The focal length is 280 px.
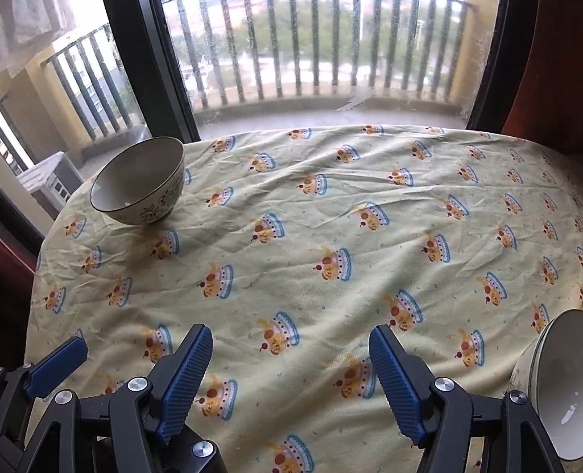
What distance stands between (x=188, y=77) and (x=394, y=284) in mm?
566

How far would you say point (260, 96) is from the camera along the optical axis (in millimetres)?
565

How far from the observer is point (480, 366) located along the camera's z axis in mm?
191

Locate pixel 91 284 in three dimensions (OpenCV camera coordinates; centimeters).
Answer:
(-24.2, 5.3, 26.5)

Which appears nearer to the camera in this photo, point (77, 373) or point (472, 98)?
point (77, 373)

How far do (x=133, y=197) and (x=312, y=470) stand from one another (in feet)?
1.15

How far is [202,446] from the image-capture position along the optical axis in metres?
0.06

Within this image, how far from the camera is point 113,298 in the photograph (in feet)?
0.83

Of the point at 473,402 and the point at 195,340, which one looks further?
the point at 195,340

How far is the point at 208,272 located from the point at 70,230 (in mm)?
251

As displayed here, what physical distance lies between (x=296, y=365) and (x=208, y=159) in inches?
12.06

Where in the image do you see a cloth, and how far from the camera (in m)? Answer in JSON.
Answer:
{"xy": [315, 230], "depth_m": 0.293}

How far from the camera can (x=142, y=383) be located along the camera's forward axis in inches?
2.72

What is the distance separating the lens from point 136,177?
0.31 metres

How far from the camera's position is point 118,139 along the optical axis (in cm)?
186.2

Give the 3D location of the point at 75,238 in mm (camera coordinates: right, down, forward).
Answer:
(-311, -4, 307)

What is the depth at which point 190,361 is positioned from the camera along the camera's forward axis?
88 mm

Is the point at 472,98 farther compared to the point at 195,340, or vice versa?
the point at 472,98
